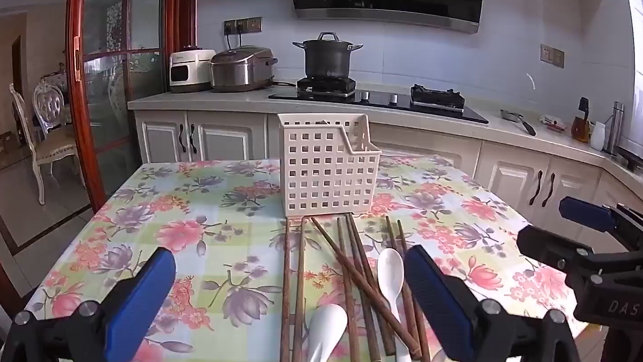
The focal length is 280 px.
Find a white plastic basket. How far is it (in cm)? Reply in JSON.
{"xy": [330, 157], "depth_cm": 38.8}
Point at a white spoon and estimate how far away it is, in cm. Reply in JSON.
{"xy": [330, 319], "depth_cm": 23.5}
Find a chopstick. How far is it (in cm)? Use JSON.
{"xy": [384, 313], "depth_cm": 23.9}
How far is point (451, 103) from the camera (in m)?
0.90
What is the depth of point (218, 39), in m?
1.53
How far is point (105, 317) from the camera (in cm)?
6.3
